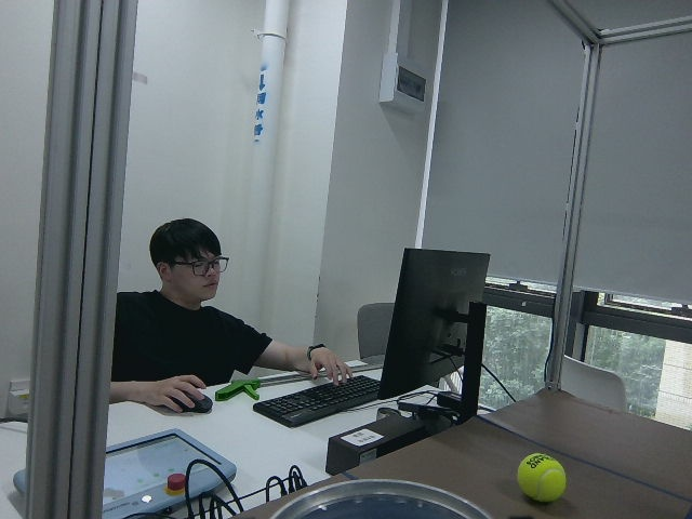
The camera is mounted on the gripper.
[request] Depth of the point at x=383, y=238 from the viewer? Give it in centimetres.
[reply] 277 centimetres.
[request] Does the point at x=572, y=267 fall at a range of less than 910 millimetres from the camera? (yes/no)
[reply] No.
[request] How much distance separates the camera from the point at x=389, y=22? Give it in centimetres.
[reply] 264 centimetres.
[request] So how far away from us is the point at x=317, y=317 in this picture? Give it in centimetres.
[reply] 243 centimetres.
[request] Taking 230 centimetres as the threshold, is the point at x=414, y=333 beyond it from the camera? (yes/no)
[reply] No.
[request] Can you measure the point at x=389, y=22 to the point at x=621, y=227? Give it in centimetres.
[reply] 155 centimetres.
